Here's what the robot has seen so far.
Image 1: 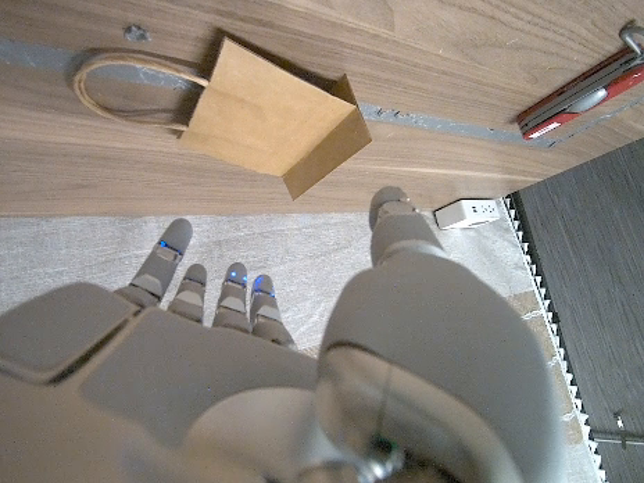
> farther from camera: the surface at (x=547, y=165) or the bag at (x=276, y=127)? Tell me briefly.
That would be the surface at (x=547, y=165).
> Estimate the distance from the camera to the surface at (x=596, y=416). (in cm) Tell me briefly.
Close to 177.3 centimeters.
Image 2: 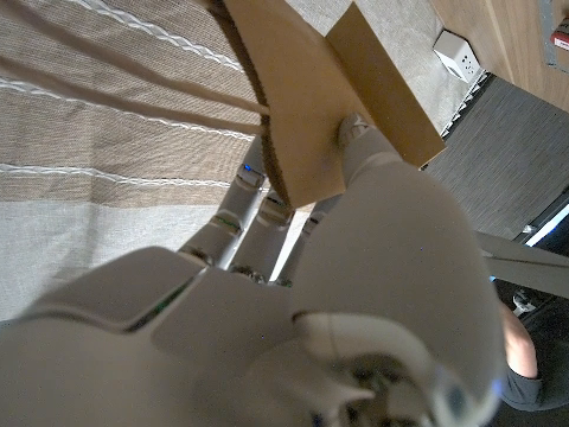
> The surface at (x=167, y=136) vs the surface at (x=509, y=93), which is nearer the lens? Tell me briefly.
It's the surface at (x=167, y=136).
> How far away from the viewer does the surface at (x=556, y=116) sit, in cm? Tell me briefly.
143.0 centimeters from the camera.
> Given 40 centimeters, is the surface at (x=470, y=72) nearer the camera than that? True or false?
false
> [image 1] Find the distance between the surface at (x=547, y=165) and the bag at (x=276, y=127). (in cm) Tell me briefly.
Best guess: 63.0 centimeters.
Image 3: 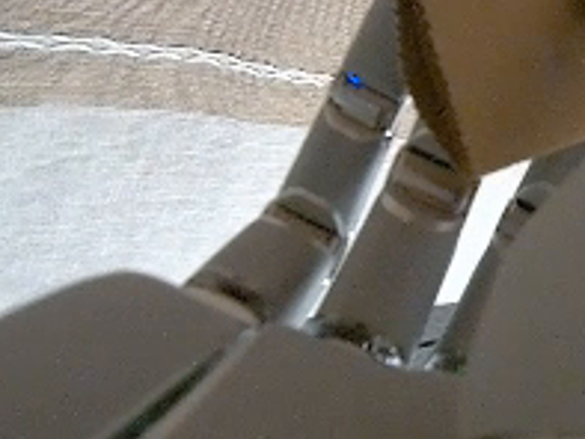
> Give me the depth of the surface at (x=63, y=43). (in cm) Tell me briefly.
That's 53.5 centimeters.
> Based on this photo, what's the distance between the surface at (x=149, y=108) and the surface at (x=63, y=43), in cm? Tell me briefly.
They're about 7.8 centimeters apart.
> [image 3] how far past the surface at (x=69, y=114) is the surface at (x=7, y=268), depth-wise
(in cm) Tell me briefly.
Something like 9.5 centimeters.
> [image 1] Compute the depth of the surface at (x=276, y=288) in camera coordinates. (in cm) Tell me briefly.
The camera is 50.9 centimeters from the surface at (x=276, y=288).
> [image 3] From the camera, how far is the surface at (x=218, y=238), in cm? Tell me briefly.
It's roughly 73.9 centimeters from the lens.
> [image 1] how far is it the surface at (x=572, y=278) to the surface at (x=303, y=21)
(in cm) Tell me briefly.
Somewhere around 216.4 centimeters.
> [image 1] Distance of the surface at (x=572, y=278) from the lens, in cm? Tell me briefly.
It's roughly 186.9 centimeters from the lens.
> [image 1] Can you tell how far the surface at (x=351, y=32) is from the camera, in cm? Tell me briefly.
Depth: 23.7 centimeters.
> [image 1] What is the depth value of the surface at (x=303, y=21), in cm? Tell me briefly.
Close to 21.6 centimeters.
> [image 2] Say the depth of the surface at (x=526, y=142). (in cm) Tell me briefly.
Maybe 153.5 centimeters.
